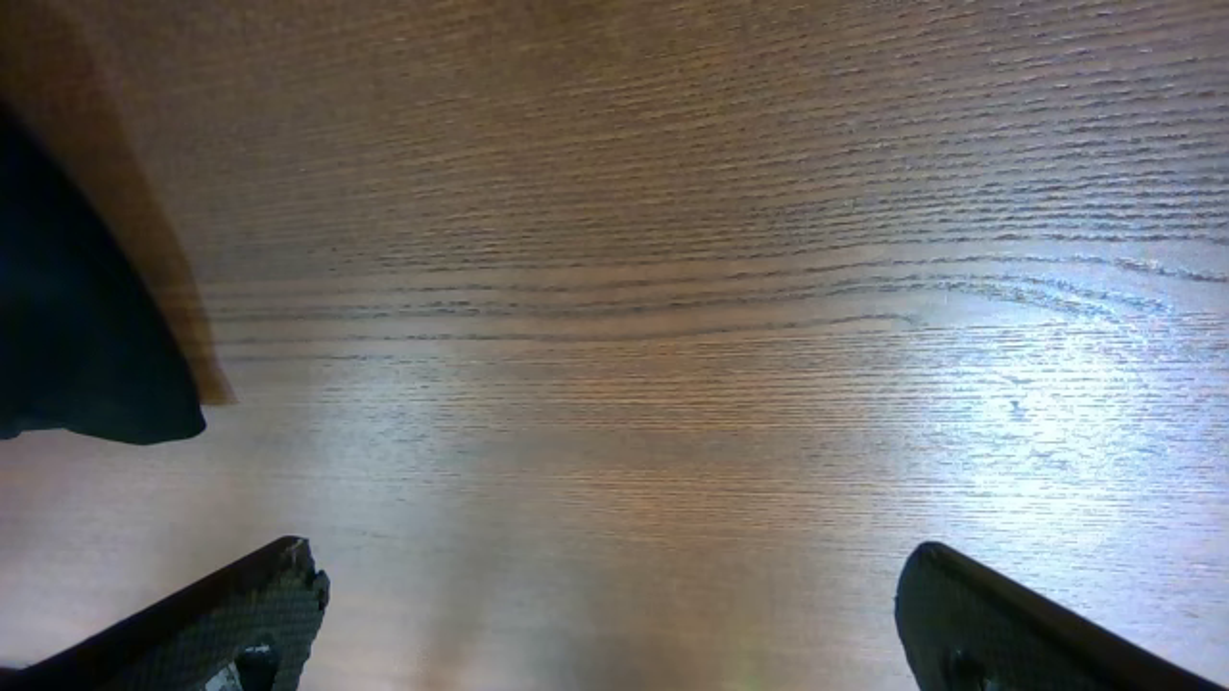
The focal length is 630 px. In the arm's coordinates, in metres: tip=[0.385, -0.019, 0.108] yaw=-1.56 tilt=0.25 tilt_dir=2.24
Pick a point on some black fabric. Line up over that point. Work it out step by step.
Black fabric: at (96, 377)
Where the gripper would land: (687, 251)
Offset right in the picture: about -0.239 m
Offset up in the picture: about -0.071 m
Picture right, in the arm's axes = (cos(yaw), sin(yaw)) = (cos(-1.56), sin(-1.56)) = (0.011, -1.000)
Picture up, in the arm's axes = (-sin(yaw), cos(yaw)) = (1.000, 0.011)
Move = offset right * picture right + offset up * picture up = -0.239 * (0.011, -1.000) + (-0.071) * (1.000, 0.011) = (-0.074, 0.238) m
New position = tip + move = (0.385, -0.019) + (-0.074, 0.238) = (0.311, 0.219) m
Length of the move = sqrt((-0.074)^2 + 0.238^2) = 0.249 m
Lined up to begin with (within 0.02 m)? 0.249 >= 0.02, so no
